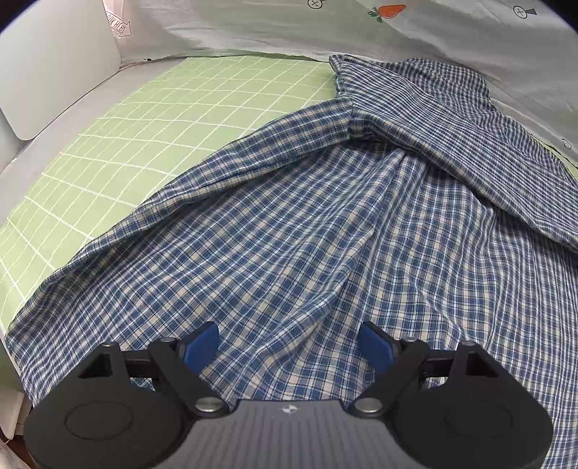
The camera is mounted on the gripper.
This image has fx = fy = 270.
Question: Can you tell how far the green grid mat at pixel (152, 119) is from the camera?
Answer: 0.302 m.

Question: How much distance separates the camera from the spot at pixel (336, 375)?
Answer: 0.129 m.

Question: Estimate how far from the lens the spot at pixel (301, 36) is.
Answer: 0.396 m.

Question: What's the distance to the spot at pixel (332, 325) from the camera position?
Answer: 0.146 m.

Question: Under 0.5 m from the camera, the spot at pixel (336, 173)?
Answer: Yep.

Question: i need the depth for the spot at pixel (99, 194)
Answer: 0.229 m.

